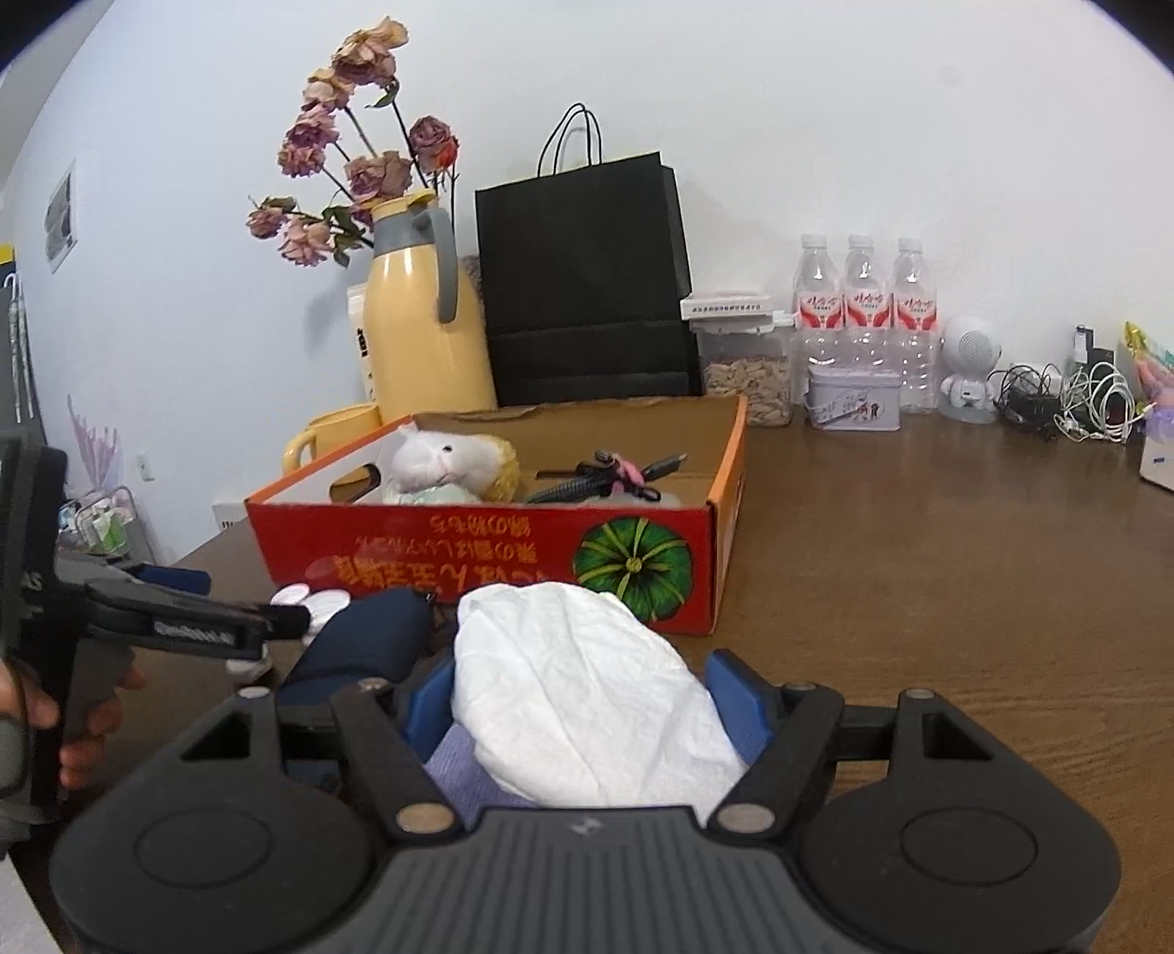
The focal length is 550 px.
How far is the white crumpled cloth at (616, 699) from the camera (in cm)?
12.8
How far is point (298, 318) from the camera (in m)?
0.873
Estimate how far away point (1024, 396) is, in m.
0.500
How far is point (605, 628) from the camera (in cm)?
13.9
